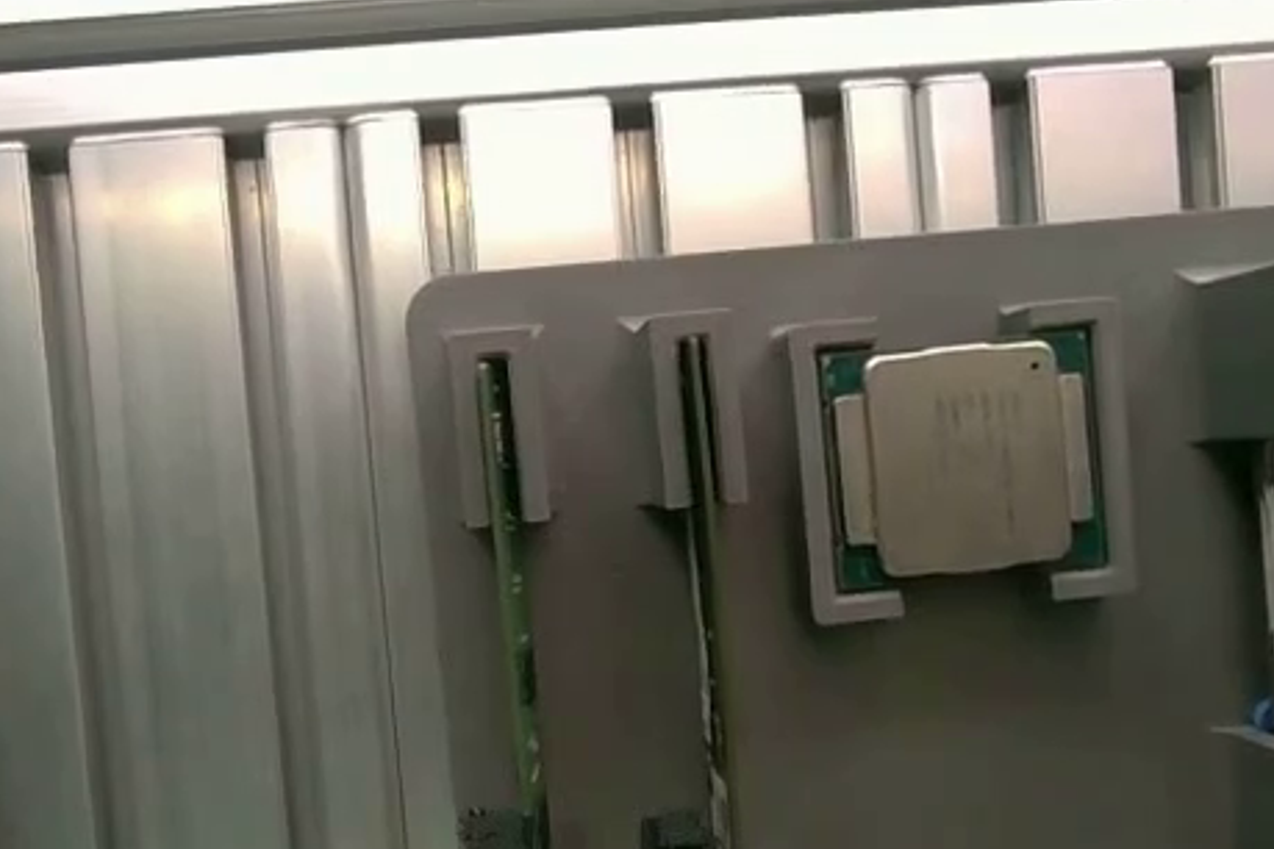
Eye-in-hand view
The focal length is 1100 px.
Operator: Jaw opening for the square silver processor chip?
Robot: roughly 1.5 in
